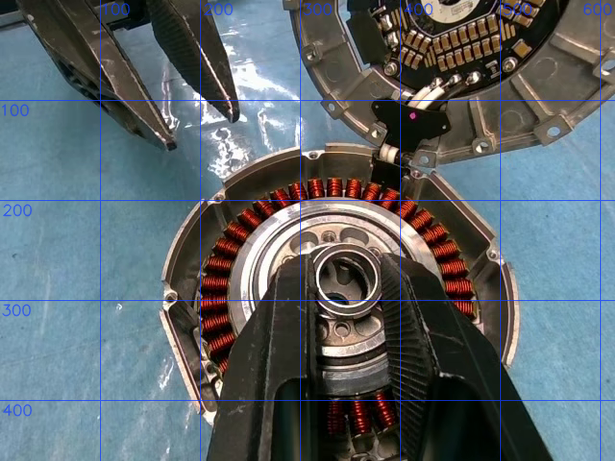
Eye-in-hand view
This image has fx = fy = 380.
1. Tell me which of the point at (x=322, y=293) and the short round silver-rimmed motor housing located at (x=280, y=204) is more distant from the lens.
the short round silver-rimmed motor housing located at (x=280, y=204)
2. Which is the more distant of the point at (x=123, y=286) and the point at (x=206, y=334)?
I think the point at (x=123, y=286).
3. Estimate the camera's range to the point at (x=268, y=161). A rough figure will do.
Its depth is about 12 centimetres.
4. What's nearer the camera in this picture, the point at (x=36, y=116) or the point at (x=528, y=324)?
The point at (x=528, y=324) sits closer.
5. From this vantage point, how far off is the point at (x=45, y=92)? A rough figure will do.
The depth is 19 centimetres.
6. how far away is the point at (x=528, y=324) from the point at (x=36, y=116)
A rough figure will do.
They're about 22 centimetres apart.
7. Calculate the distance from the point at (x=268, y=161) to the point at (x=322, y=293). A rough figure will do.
It's about 5 centimetres.
